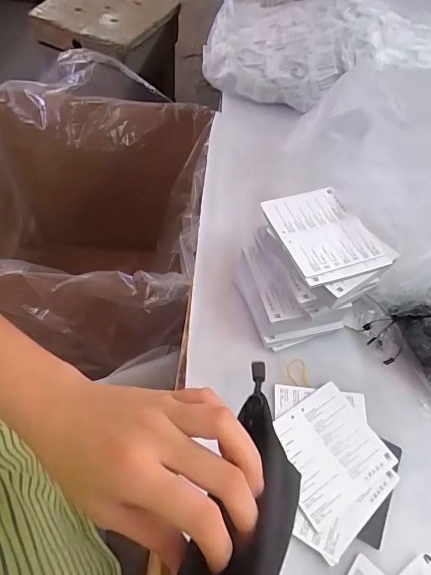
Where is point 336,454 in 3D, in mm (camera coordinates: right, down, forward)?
(110, 152, 374)

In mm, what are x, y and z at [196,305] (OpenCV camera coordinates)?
(-22, 21, 472)

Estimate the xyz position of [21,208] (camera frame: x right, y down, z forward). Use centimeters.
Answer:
(-48.8, -19.9, 100.4)

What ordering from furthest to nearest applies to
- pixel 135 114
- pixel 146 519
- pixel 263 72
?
1. pixel 135 114
2. pixel 263 72
3. pixel 146 519

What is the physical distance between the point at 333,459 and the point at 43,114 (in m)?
0.898

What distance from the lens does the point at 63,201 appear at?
1007 millimetres

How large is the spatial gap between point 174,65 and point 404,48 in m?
1.815

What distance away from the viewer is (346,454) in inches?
14.72

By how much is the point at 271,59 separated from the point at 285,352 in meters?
0.487

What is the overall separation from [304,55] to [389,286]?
40.3cm

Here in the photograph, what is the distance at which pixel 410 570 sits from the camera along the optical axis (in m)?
0.333

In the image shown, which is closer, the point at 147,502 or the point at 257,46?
the point at 147,502

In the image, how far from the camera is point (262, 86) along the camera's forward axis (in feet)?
2.086

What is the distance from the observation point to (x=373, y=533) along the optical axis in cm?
34.5

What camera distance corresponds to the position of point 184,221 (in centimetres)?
76.2

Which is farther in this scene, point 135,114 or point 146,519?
point 135,114

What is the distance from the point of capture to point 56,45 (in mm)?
1510

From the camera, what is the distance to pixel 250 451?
0.204 m

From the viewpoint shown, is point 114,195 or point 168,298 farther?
point 114,195

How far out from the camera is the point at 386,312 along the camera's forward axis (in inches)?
17.59

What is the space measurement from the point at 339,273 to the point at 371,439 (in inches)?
6.22

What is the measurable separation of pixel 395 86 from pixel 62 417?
432 mm

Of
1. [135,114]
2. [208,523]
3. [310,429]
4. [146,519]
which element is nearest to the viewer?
[208,523]
